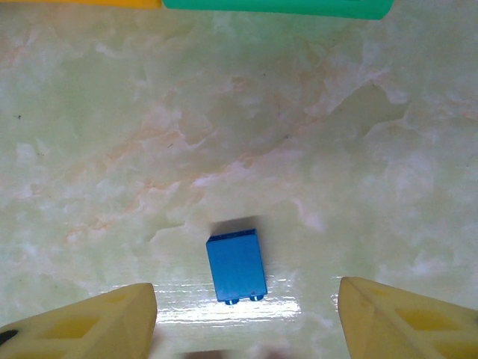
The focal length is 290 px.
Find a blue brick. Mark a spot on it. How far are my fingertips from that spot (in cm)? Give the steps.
Where the fingertips would meet: at (246, 294), depth ≈ 9.3 cm
Blue brick: at (237, 265), depth ≈ 17.7 cm
Forward = object depth - fingertip depth = 17.7 - 9.3 = 8.4 cm
Right of the fingertips ≈ -0.4 cm
Down from the fingertips ≈ 1.6 cm
Straight-line distance = √(forward² + right² + down²) = √(8.4² + (-0.4)² + 1.6²) = 8.6 cm
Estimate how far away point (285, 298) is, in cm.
19.2
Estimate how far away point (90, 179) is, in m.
0.195
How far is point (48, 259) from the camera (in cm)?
20.0
